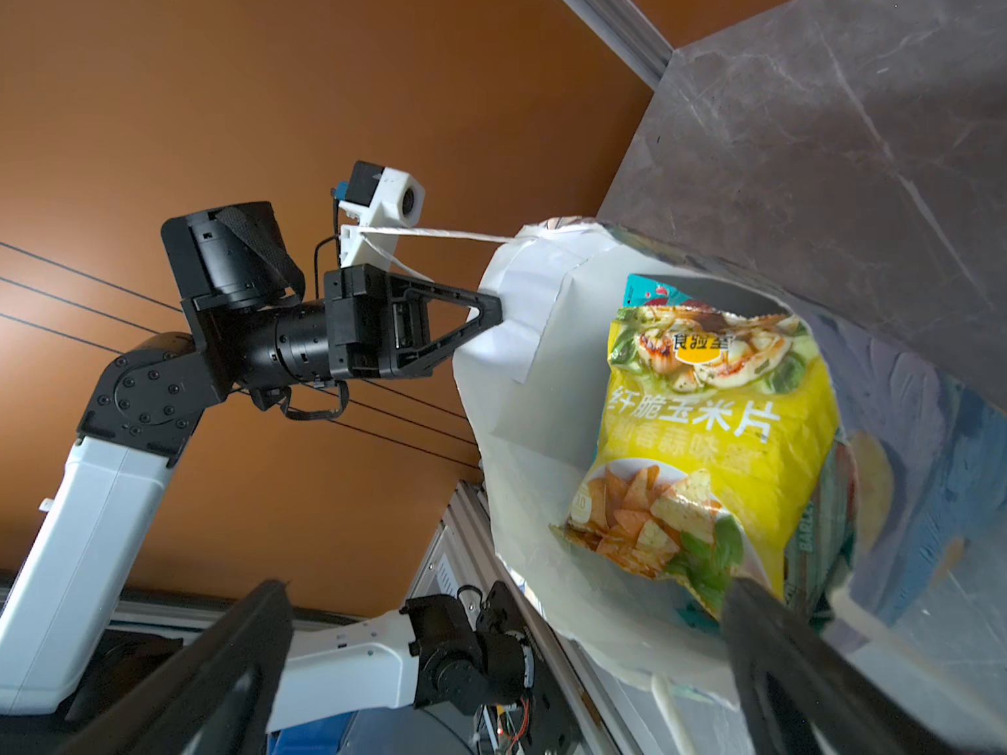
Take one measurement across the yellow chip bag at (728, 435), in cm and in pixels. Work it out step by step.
Real size ≈ 12.7 cm
Edges: (689, 589), (759, 316)
Size in the image = √((759 - 689)² + (589 - 316)²) = 282 px
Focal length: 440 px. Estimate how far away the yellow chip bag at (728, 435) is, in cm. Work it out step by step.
Depth = focal length × real size / size in the image = 440 × 12.7 / 282 = 19.8 cm
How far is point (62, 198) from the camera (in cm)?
49.9
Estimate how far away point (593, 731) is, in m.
0.403
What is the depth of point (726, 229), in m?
0.485
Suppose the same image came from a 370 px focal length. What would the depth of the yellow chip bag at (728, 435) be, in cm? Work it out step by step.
Depth = focal length × real size / size in the image = 370 × 12.7 / 282 = 16.7 cm
